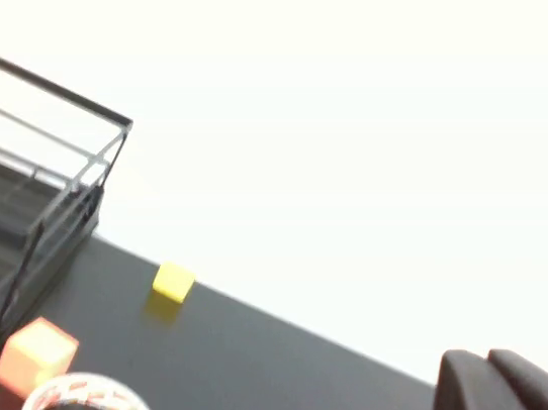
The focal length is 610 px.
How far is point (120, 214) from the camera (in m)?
0.701
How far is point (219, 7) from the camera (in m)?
0.605
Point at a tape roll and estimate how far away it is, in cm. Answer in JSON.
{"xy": [100, 392], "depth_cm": 46.7}
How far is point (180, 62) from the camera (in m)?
0.629
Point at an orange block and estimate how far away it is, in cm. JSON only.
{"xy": [36, 354], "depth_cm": 43.8}
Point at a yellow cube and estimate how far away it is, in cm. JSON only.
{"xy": [174, 281], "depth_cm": 64.2}
